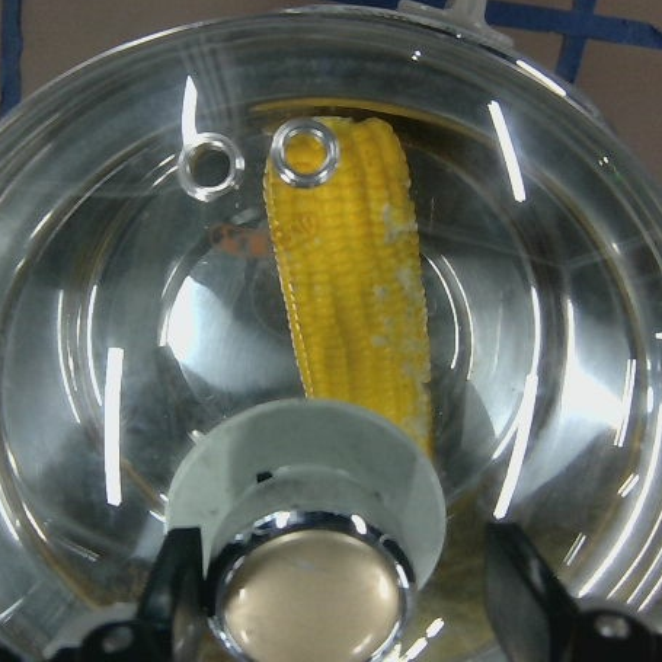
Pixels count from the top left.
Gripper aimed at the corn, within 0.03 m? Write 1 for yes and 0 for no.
0
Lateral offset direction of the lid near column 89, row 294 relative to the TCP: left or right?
left
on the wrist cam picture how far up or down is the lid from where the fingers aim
up by 0.056 m
